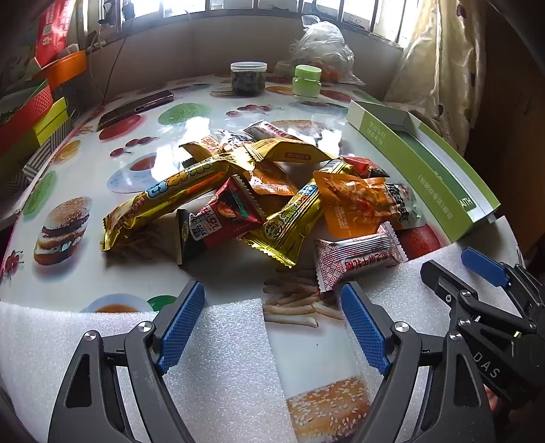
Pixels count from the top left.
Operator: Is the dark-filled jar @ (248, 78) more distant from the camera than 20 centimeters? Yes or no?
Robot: yes
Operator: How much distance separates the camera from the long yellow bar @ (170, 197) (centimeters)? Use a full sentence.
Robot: Seen from the camera, the long yellow bar @ (170, 197) lies at a depth of 13.5 centimeters.
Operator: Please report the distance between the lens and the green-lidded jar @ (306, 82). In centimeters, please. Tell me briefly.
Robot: The green-lidded jar @ (306, 82) is at a depth of 30.9 centimeters.
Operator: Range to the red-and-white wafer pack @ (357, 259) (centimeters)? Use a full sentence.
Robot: The z-distance from the camera to the red-and-white wafer pack @ (357, 259) is 12.3 centimeters.
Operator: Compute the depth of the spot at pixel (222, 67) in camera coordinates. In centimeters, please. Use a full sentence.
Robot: In camera coordinates, the spot at pixel (222, 67) has a depth of 47.8 centimeters.
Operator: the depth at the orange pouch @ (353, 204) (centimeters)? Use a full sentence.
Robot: The orange pouch @ (353, 204) has a depth from the camera of 14.9 centimeters.
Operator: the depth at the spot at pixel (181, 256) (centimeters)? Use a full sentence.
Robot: From the lens, the spot at pixel (181, 256) is about 12.9 centimeters away.
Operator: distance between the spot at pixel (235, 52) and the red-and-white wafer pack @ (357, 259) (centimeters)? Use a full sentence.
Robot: Measured in 3D, the distance from the spot at pixel (235, 52) to the red-and-white wafer pack @ (357, 259) is 65.3 centimeters.
